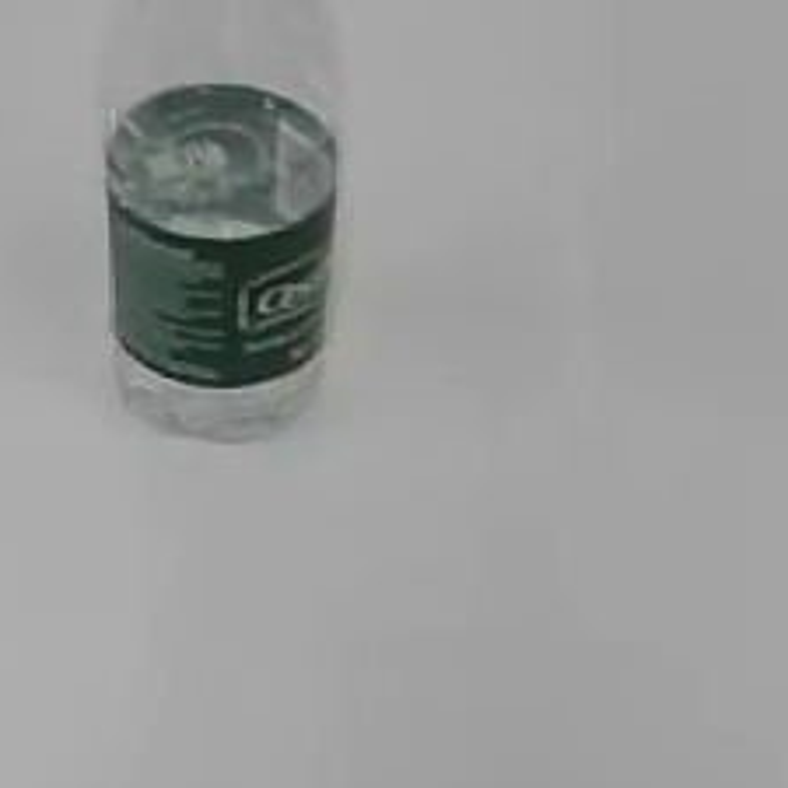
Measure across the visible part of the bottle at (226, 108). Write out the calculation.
Real size ≈ 5.4 cm
Endpoints: (106, 108), (337, 108)
Apparent size = 337 − 106 = 231 px
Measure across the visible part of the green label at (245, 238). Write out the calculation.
Real size ≈ 5.4 cm
Endpoints: (113, 238), (334, 238)
Apparent size = 334 − 113 = 221 px
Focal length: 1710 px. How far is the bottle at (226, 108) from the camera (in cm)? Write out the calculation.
Distance from the camera = focal length × real size ÷ apparent size = 1710 × 5.4 ÷ 231 = 40.0 cm
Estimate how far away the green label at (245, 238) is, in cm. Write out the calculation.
Distance from the camera = focal length × real size ÷ apparent size = 1710 × 5.4 ÷ 221 = 41.8 cm
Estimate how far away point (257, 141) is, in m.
0.395
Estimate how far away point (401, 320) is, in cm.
49.5
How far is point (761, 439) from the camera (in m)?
0.465
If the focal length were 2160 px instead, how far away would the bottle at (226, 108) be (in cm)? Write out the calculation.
Distance from the camera = focal length × real size ÷ apparent size = 2160 × 5.4 ÷ 231 = 50.5 cm
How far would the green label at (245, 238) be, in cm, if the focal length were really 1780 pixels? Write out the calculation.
Distance from the camera = focal length × real size ÷ apparent size = 1780 × 5.4 ÷ 221 = 43.5 cm
